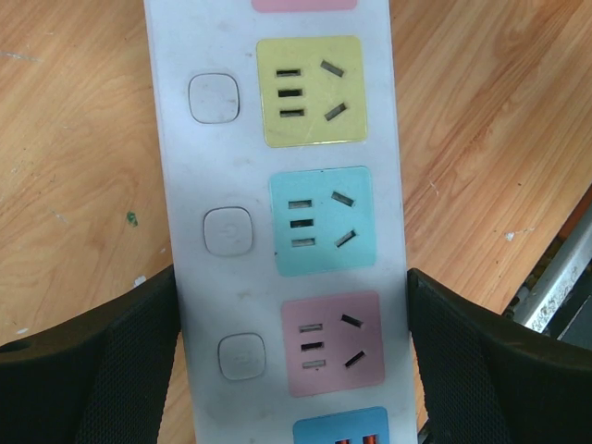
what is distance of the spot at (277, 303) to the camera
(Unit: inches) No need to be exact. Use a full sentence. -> Measured from the camera, the spot at (277, 303) is 5 inches away.
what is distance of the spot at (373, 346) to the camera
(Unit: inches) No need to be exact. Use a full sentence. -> Measured from the camera, the spot at (373, 346) is 5 inches away.
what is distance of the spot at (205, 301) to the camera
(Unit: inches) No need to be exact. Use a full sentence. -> Measured from the camera, the spot at (205, 301) is 5 inches away.
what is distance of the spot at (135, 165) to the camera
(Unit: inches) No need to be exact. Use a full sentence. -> Measured from the camera, the spot at (135, 165) is 6 inches away.
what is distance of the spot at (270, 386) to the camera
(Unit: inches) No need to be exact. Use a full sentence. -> Measured from the camera, the spot at (270, 386) is 5 inches away.
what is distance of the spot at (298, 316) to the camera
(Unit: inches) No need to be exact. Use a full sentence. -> Measured from the camera, the spot at (298, 316) is 5 inches away.
